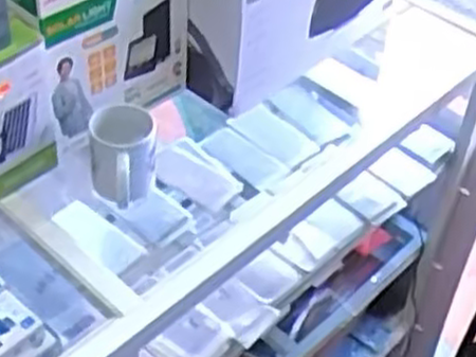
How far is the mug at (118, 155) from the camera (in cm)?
100.5
